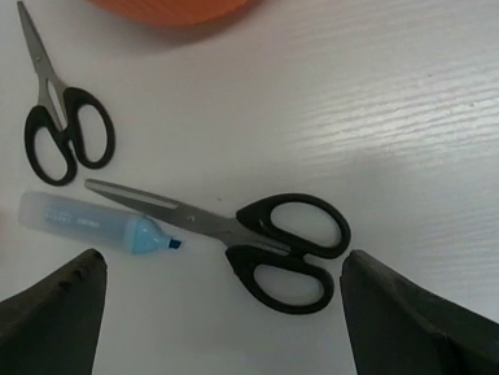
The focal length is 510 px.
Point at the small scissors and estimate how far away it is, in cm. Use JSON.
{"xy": [74, 99], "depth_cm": 30.0}
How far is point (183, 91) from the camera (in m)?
0.288
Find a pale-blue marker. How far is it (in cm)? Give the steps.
Location: (83, 222)
Edges: (96, 243), (104, 208)
Size in pixels = √((104 - 96)² + (243 - 208)²) = 36 px
True size ≈ 2.1 cm
Distance from the camera = focal length · true size / size in pixels = 510 · 2.1 / 36 = 29.8 cm
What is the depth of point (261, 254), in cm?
27.5
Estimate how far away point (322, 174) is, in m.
0.271
